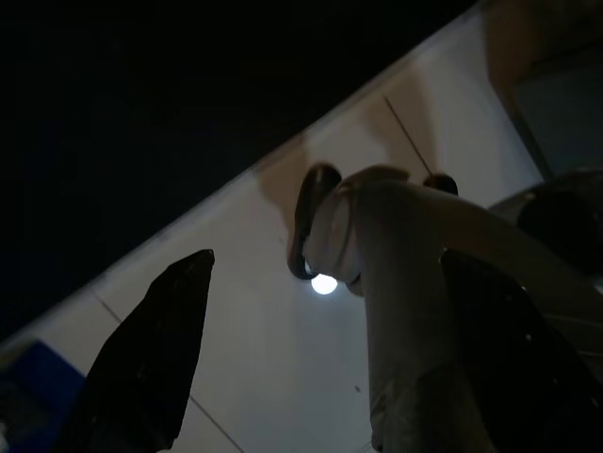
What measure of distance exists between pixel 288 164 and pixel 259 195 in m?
0.08

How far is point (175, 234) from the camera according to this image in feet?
2.18

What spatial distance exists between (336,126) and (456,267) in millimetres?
614

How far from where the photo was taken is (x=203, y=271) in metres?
0.10

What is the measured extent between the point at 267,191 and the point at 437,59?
395mm

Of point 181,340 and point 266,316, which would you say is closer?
point 181,340

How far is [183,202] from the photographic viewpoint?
661 millimetres

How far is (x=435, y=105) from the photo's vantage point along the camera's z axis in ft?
2.34

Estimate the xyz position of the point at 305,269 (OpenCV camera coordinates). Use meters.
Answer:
(0.003, 0.084, 0.704)

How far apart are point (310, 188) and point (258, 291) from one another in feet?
0.69

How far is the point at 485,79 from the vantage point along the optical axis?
72.6 centimetres

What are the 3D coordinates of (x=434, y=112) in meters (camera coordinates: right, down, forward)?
(0.245, -0.208, 0.714)

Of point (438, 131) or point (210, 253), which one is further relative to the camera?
point (438, 131)

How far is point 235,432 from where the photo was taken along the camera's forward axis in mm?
743

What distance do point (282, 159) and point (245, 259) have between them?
0.19 meters

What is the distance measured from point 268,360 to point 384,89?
0.55m

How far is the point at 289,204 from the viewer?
69.3 centimetres

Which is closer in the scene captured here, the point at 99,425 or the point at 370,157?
the point at 99,425

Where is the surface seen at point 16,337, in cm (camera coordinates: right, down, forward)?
(-50.3, 19.9, 66.1)

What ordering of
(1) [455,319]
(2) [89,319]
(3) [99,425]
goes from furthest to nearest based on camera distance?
(2) [89,319]
(1) [455,319]
(3) [99,425]

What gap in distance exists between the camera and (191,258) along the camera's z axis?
0.330 ft

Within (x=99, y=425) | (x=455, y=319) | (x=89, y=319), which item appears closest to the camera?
(x=99, y=425)

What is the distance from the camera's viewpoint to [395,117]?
27.46 inches
